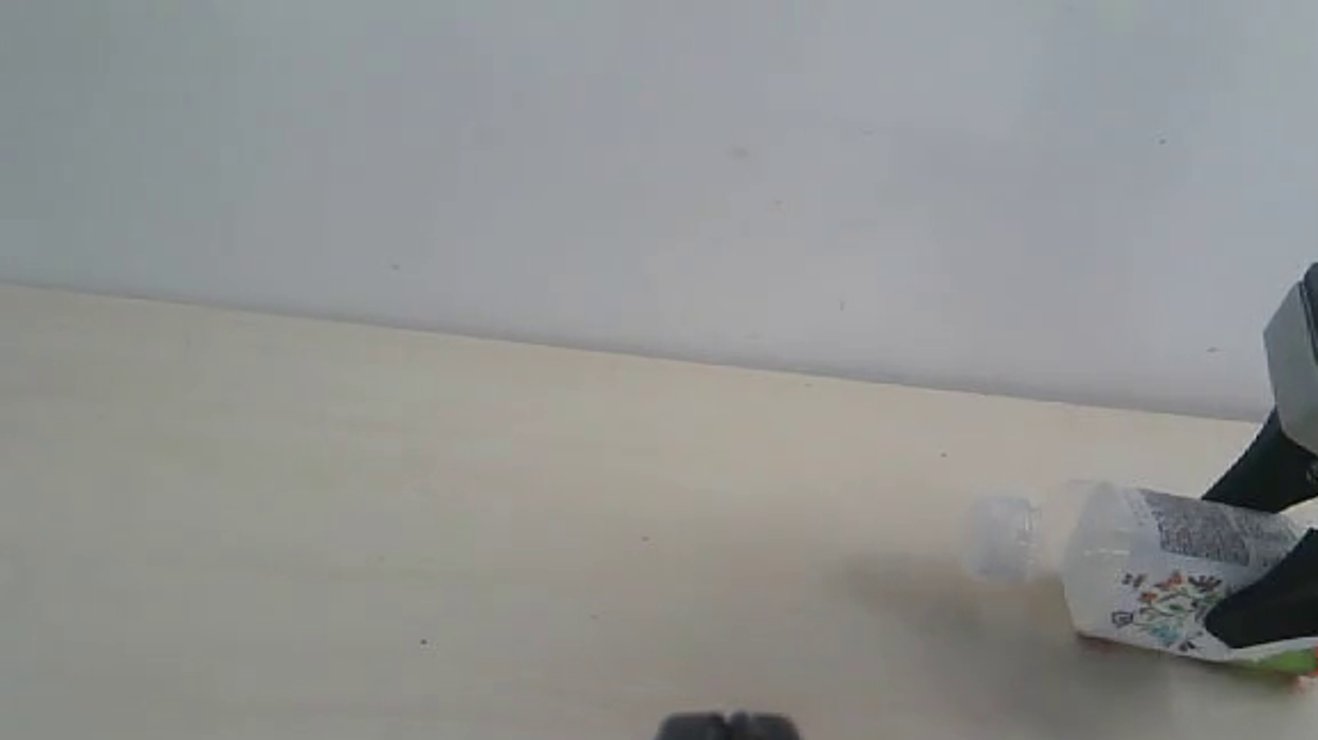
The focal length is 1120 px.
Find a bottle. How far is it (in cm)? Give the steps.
Location: (1145, 560)
Edges: (1146, 646), (1175, 496)
Size in the image = sqrt((1175 - 1146)^2 + (646 - 496)^2) = 153 px
Physical size: about 6.9 cm
Depth = focal length * physical size / size in the image = 1120 * 6.9 / 153 = 50.5 cm
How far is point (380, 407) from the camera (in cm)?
55.2
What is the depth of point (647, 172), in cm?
58.4
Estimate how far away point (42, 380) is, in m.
0.514
